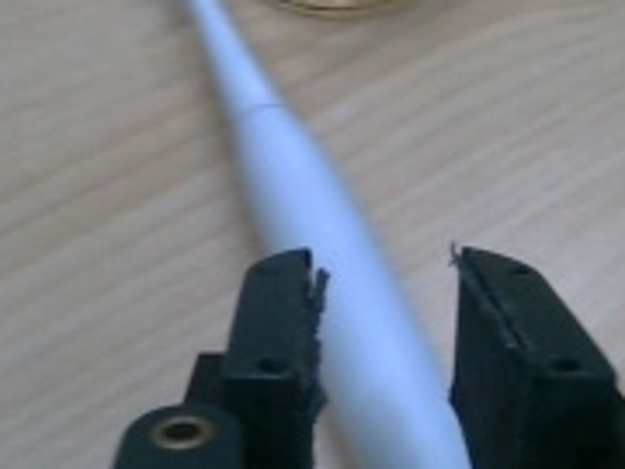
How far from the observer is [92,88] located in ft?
0.704

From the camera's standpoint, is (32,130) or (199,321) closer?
(199,321)

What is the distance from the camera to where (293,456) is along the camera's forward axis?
75mm

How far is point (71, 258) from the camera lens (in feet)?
0.607

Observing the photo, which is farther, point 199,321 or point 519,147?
point 519,147

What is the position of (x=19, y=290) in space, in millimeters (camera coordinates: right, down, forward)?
(-71, 13, 180)

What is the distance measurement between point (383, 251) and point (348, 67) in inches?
2.47

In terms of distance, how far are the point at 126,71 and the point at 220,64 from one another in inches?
1.13

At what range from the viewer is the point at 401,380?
150 mm

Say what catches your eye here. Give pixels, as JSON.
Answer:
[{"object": "white toothbrush", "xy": [338, 255]}]

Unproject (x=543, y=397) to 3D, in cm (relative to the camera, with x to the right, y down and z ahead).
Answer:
(2.3, 1.6, 7.4)

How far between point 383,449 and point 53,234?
0.328 feet

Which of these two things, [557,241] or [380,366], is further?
[557,241]

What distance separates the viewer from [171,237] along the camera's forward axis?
18.9cm

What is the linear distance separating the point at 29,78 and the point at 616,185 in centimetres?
16.5

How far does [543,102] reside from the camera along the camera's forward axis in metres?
0.217

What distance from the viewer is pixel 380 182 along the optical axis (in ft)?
0.655

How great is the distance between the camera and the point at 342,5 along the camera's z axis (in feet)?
0.749
